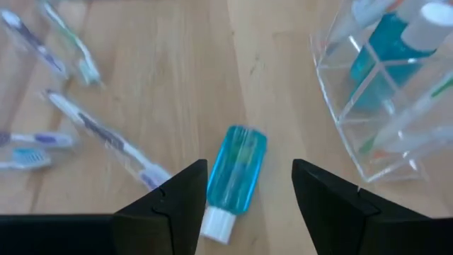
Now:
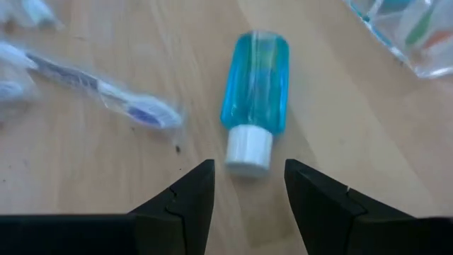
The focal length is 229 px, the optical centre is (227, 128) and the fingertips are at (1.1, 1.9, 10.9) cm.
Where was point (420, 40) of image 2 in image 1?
[368, 153]
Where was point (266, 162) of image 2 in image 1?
[226, 239]
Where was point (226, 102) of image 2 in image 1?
[211, 178]
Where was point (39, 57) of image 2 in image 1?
[86, 118]
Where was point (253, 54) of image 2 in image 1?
[237, 148]
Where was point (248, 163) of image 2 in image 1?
[214, 238]
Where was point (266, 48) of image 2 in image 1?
[248, 144]
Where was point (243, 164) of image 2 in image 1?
[211, 237]
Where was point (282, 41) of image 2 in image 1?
[262, 139]
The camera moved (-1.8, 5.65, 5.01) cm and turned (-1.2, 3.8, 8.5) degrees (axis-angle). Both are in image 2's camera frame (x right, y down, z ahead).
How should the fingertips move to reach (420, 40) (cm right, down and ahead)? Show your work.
In image 1: (368, 153)
Lens distortion: small
Without the rotation = (368, 153) rotated by (1.2, -3.8, -8.5) degrees = (349, 128)
Parallax in y = 128 − 40 = 88 px
Pixels from centre = 128 − 128 = 0 px
Depth = (focal length × move down − pixels from centre × move ahead) / parallax = (229 × 5.65 − 0 × 5.01) / 88 = (1293.85 − 0) / 88 = 1293.85 / 88 = 14.7 cm
Right of the camera ≈ 12.6 cm
Down from the camera ≈ -5.7 cm
Offset = (right, down, depth) − fingertips = (12.6, -5.7, 14.7) − (1.1, 1.9, 10.9) = (11.5, -7.6, 3.8) cm
Between the fingers? no
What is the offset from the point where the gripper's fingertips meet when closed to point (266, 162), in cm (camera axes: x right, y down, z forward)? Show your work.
In image 1: (226, 239)
Lens distortion: small
Without the rotation = (226, 239) rotated by (1.2, -3.8, -8.5) degrees = (227, 233)
Parallax in y = 233 − 162 = 71 px
Pixels from centre = 233 − 128 = 105 px
Depth = (focal length × move down − pixels from centre × move ahead) / parallax = (229 × 5.65 − 105 × 5.01) / 71 = (1293.85 − 526.05) / 71 = 767.8 / 71 = 10.8 cm
Right of the camera = (x − centre x) × depth / focal length = (266 − 227) × 10.8 / 229 = 1.8 cm
Down from the camera = (y − centre y) × depth / focal length = (162 − 128) × 10.8 / 229 = 1.6 cm
Offset = (right, down, depth) − fingertips = (1.8, 1.6, 10.8) − (1.1, 1.9, 10.9) = (0.7, -0.3, -0.1) cm
Between the fingers? yes
